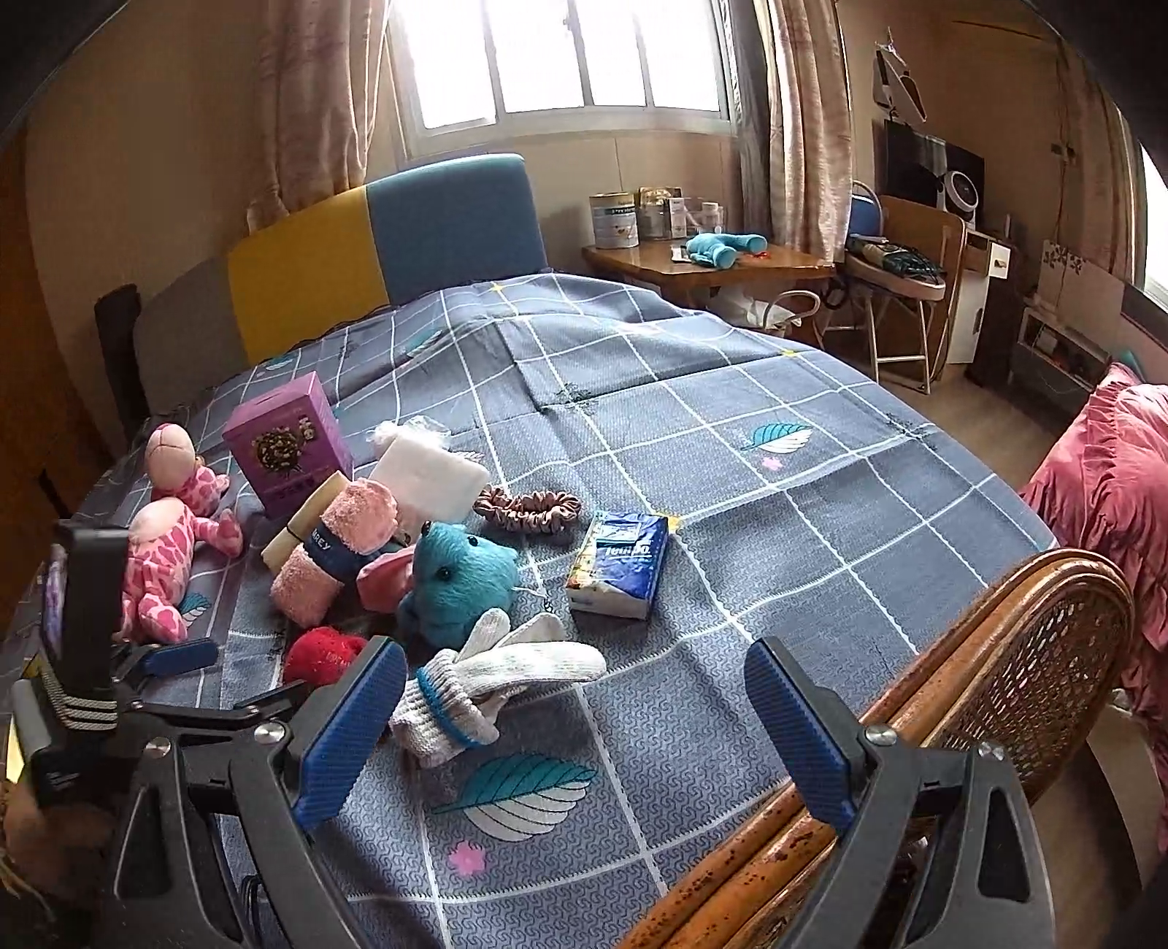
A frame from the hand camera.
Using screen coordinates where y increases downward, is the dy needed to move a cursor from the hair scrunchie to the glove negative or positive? positive
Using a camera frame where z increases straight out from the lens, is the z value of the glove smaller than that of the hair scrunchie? yes
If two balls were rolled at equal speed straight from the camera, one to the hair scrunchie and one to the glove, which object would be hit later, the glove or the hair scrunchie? the hair scrunchie
